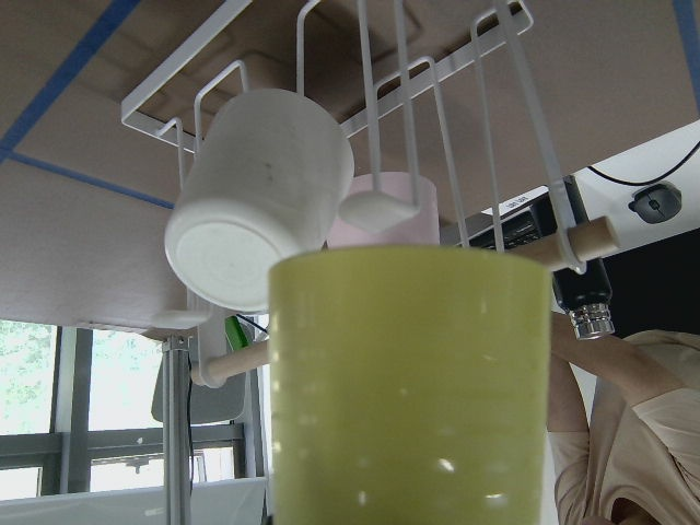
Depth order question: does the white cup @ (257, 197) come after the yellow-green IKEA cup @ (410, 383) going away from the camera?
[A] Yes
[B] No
[A]

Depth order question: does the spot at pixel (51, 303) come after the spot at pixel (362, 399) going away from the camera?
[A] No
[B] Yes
[B]

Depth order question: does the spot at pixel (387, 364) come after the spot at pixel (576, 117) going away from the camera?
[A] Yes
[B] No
[B]

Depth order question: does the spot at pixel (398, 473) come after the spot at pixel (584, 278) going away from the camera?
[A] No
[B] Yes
[A]

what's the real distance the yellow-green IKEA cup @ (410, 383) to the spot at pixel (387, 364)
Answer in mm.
6 millimetres

